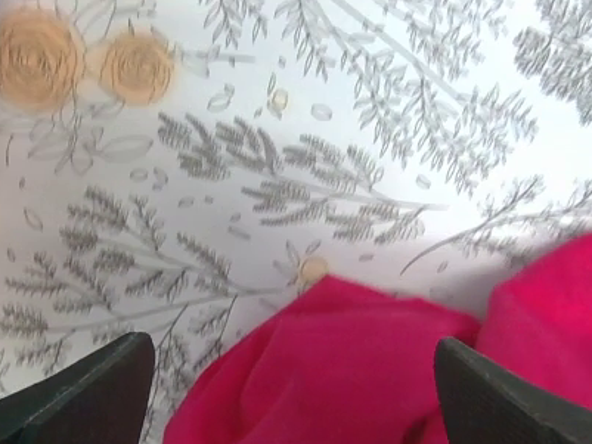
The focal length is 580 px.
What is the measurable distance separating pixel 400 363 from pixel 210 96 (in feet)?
0.405

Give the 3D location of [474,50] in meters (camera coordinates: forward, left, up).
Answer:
(0.224, -0.067, 0.064)

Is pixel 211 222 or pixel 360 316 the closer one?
pixel 360 316

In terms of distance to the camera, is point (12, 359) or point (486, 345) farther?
point (12, 359)

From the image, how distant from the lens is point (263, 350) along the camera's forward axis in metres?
0.214

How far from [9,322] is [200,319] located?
0.261 feet

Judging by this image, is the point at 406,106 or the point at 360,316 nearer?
the point at 360,316

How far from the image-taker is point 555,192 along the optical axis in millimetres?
224

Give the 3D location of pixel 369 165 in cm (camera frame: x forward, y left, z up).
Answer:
(22.7, -2.9, 2.1)

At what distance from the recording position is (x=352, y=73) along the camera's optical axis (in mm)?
226

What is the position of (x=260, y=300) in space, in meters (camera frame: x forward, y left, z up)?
(0.230, 0.014, -0.031)

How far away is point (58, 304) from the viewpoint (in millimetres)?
233

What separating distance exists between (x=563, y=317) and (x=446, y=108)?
0.294 ft

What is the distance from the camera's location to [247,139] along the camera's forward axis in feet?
0.750

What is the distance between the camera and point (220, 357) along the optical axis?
0.227 meters

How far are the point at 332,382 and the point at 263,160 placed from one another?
91 mm

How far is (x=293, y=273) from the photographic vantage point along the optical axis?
0.752 feet

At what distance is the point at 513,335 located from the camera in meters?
0.200

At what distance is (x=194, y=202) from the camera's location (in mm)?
230

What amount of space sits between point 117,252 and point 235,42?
0.309 ft

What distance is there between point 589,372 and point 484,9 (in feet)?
0.453
